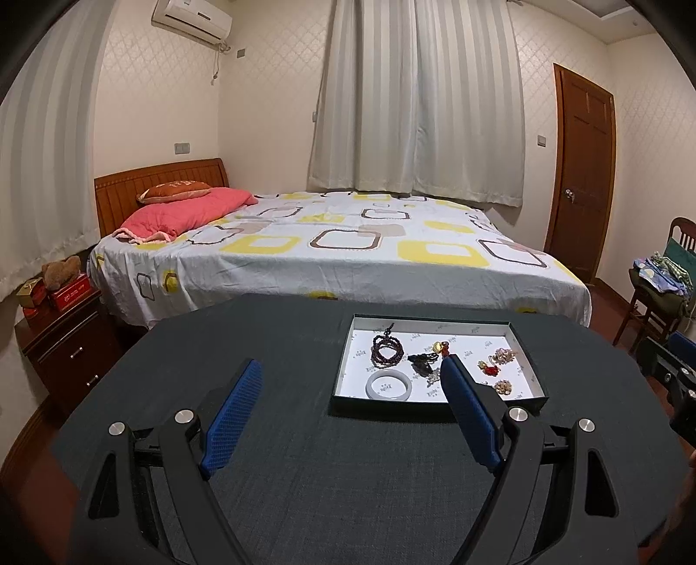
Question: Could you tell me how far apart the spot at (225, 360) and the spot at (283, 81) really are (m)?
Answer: Just about 2.22 metres.

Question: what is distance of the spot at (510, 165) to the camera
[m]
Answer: Somewhere near 1.62 metres.

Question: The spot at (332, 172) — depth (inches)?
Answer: About 74 inches from the camera.

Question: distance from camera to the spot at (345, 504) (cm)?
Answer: It's roughly 23 centimetres from the lens.

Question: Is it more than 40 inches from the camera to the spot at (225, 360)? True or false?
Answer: False

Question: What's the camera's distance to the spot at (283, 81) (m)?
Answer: 1.64 metres from the camera.

